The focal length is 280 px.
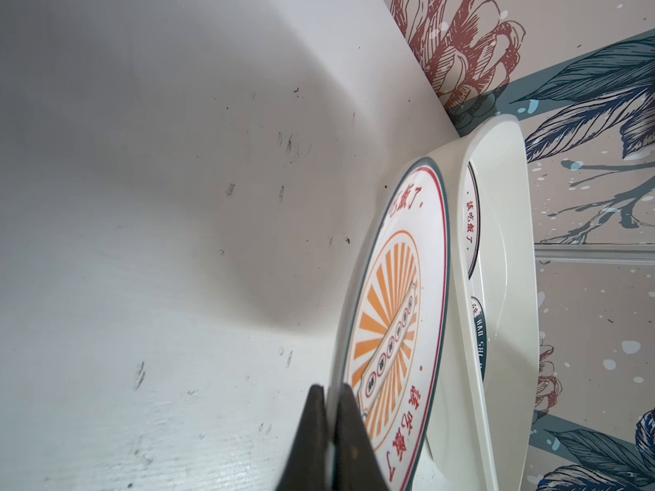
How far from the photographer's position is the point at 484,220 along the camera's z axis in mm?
492

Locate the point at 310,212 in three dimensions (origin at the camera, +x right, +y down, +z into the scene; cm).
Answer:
(-1.4, -2.5, 22.6)

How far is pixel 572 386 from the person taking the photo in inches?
28.71

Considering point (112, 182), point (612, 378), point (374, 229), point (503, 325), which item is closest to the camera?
point (374, 229)

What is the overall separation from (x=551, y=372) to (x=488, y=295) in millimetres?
446

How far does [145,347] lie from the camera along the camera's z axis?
0.477ft

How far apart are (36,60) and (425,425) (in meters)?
0.279

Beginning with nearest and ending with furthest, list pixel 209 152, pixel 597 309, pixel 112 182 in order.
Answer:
pixel 112 182 → pixel 209 152 → pixel 597 309

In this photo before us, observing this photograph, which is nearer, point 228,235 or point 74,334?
point 74,334

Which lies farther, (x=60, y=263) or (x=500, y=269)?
(x=500, y=269)

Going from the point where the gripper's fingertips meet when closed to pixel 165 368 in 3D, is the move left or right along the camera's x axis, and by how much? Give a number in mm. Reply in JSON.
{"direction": "left", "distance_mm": 88}

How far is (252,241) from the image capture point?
0.189 meters

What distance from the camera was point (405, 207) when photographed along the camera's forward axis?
0.144 m

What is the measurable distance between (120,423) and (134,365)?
2.5 centimetres

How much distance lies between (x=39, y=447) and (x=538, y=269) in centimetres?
107.3

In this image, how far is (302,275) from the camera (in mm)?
221

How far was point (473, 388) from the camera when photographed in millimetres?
256

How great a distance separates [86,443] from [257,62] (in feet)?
0.729

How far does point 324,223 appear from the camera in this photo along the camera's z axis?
23.8 cm

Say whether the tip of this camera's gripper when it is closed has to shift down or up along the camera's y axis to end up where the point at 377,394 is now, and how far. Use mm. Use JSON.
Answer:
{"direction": "down", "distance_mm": 23}

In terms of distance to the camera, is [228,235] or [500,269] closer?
[228,235]

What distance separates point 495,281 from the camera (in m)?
0.523

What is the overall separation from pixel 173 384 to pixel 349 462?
0.429 ft

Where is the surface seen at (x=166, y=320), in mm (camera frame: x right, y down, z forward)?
(-88, 38, 152)

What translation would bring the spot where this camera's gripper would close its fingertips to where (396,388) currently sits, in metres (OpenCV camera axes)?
(0.042, 0.031, 0.071)

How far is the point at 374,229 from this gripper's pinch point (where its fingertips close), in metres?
0.062

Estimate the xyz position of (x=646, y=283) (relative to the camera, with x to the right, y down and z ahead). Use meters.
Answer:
(0.803, 0.090, 0.696)
